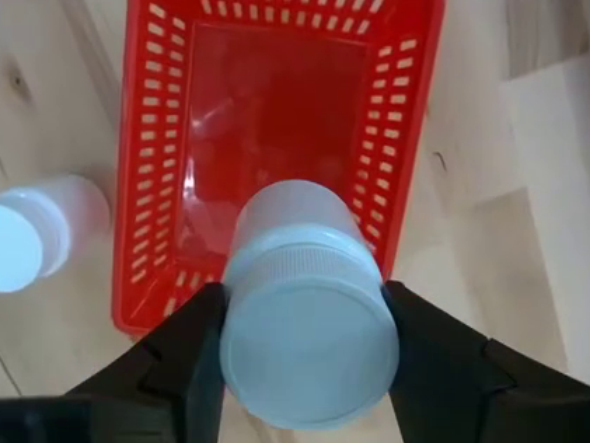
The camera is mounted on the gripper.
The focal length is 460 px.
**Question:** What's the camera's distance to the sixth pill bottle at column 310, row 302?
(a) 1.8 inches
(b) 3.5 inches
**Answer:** (b) 3.5 inches

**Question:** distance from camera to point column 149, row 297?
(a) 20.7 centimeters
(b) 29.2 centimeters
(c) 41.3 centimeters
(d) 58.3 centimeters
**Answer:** (a) 20.7 centimeters

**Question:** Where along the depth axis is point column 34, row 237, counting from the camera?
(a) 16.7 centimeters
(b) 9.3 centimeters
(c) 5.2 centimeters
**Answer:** (a) 16.7 centimeters

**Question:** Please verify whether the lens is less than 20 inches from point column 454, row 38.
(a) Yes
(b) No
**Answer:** (a) Yes

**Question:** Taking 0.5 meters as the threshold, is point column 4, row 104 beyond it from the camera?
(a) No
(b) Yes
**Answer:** (a) No

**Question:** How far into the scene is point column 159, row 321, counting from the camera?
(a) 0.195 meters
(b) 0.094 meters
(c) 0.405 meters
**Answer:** (a) 0.195 meters

